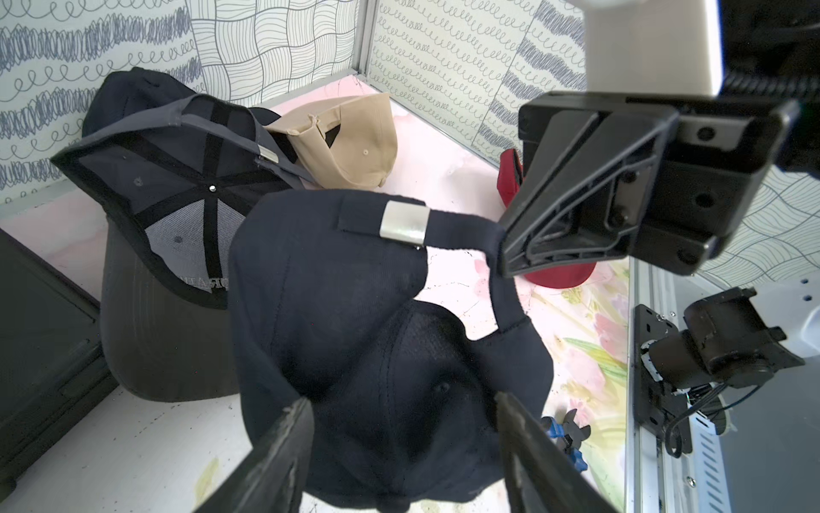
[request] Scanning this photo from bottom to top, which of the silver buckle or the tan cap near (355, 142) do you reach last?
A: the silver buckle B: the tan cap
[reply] B
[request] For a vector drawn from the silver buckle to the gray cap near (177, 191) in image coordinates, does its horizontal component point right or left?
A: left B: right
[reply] A
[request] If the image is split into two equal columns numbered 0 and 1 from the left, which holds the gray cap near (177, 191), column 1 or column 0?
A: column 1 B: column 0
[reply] B
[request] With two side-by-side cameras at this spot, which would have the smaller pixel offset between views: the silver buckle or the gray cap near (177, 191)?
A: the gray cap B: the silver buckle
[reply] A
